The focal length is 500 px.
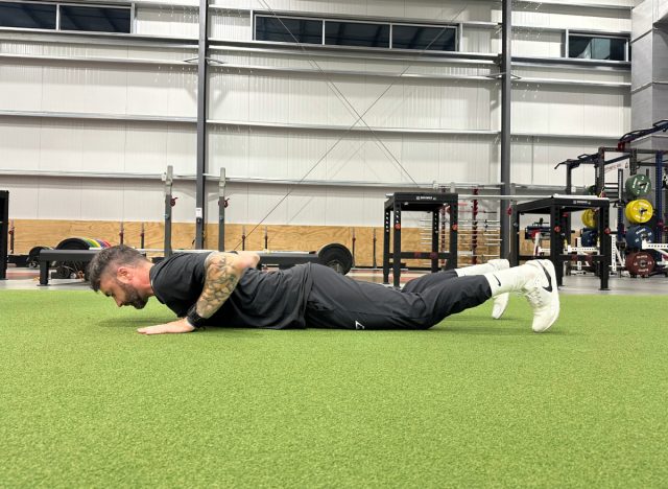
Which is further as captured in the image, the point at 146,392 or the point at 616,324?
the point at 616,324

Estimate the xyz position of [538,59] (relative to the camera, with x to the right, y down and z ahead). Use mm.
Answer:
(4533, -4116, 11070)

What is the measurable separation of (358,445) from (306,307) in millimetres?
1438

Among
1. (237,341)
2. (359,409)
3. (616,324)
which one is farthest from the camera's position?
(616,324)

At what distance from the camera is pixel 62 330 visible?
256 centimetres

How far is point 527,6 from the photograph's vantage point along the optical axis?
11.1 metres

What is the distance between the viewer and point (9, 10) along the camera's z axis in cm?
1037

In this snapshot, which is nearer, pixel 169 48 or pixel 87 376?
pixel 87 376

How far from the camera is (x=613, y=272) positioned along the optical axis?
1013cm

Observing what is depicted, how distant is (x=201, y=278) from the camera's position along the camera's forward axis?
2.20 metres

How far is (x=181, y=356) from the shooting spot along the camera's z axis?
1899mm

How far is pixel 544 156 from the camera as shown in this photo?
11195 millimetres

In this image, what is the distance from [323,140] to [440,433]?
9966mm

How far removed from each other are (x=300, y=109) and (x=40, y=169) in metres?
5.46

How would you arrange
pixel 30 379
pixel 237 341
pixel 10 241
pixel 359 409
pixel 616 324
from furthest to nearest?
pixel 10 241
pixel 616 324
pixel 237 341
pixel 30 379
pixel 359 409

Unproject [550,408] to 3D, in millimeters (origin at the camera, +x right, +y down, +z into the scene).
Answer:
(567, 428, 1306)

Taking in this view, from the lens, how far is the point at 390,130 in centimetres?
1075

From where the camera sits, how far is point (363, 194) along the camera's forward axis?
35.6ft

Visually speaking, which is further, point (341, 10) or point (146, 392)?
point (341, 10)

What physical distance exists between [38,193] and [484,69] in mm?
9837

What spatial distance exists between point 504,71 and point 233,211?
6.58m

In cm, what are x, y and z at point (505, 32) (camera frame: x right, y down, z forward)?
(368, -453, 1068)

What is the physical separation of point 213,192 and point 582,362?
9.38 m
